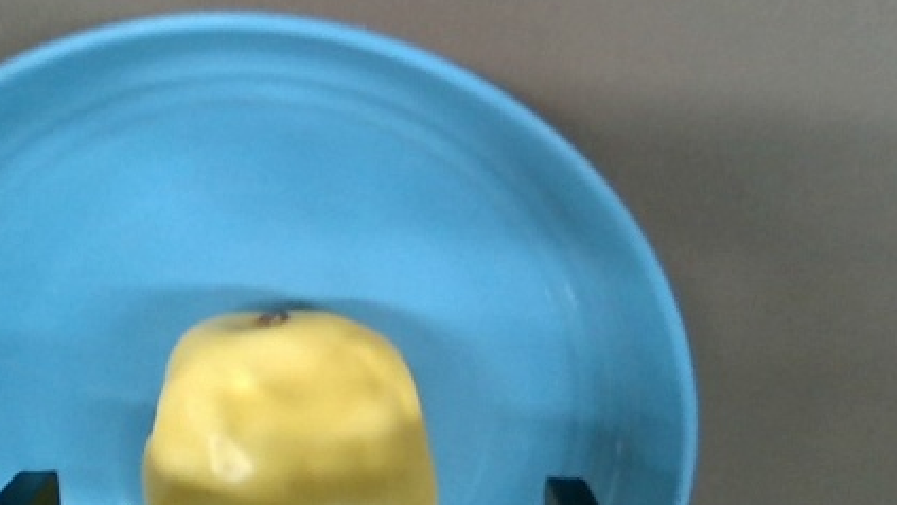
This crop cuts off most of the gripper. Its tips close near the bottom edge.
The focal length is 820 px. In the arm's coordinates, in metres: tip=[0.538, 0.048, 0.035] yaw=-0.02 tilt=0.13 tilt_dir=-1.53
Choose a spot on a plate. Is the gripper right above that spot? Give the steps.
Plate: pixel (143, 177)
Spot straight below the gripper: (309, 495)
Error right in the image: about -0.037 m
Error up in the image: about 0.057 m
Image right, in the arm's axes = (cos(yaw), sin(yaw)) = (cos(-0.02), sin(-0.02)) = (1.000, -0.020)
Image up, in the arm's axes = (-sin(yaw), cos(yaw)) = (0.020, 1.000)
Move = error right * image right + error up * image up = -0.037 * (1.000, -0.020) + 0.057 * (0.020, 1.000) = (-0.036, 0.058) m
Target = tip + move = (0.538, 0.048) + (-0.036, 0.058) = (0.502, 0.106) m
Length of the move = sqrt((-0.036)^2 + 0.058^2) = 0.068 m
Lined up (within 0.02 m)? 0.068 >= 0.02, so no
